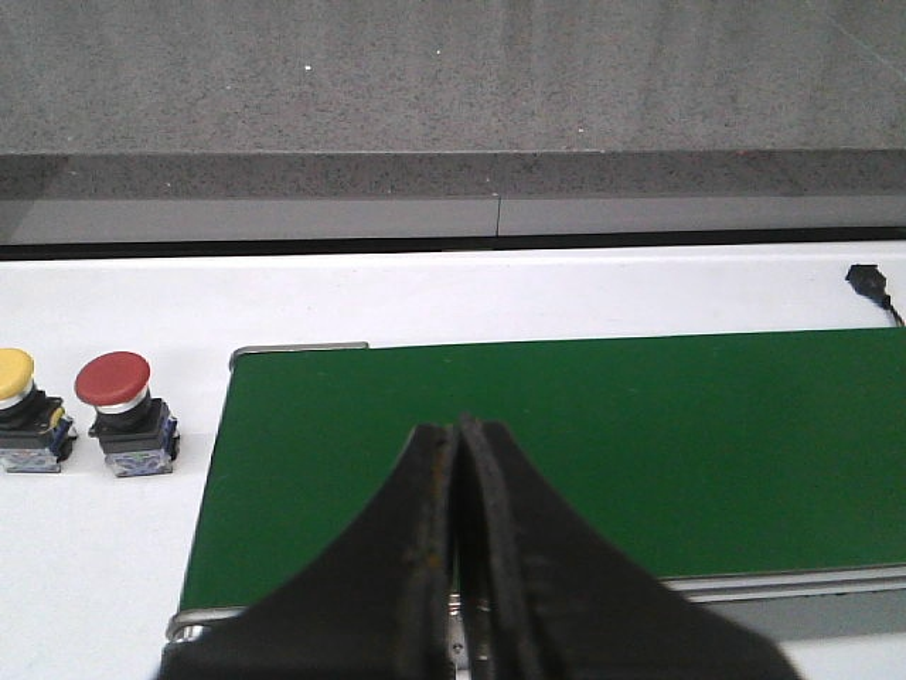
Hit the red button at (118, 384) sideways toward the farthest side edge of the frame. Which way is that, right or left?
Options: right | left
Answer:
right
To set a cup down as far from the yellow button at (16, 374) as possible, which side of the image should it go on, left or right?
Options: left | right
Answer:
right
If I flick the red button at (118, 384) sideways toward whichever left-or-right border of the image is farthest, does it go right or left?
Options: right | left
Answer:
right
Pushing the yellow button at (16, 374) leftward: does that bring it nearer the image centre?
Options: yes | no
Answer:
no
